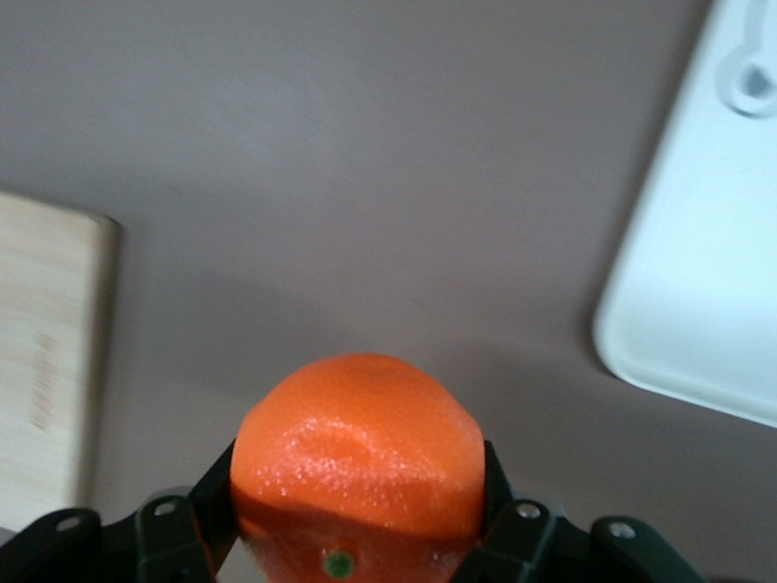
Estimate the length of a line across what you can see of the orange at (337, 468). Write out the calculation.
Physical size ≈ 6.8 cm
Edge pixels: (231, 468), (483, 468)
Apparent size = 483 − 231 = 252 px
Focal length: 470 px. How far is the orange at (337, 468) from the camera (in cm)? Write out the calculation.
Depth = focal length × physical size ÷ apparent size = 470 × 6.8 ÷ 252 = 12.7 cm
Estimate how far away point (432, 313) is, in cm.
28.6
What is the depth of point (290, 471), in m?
0.118
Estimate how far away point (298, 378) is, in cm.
13.4
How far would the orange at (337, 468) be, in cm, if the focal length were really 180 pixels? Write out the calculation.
Depth = focal length × physical size ÷ apparent size = 180 × 6.8 ÷ 252 = 4.9 cm
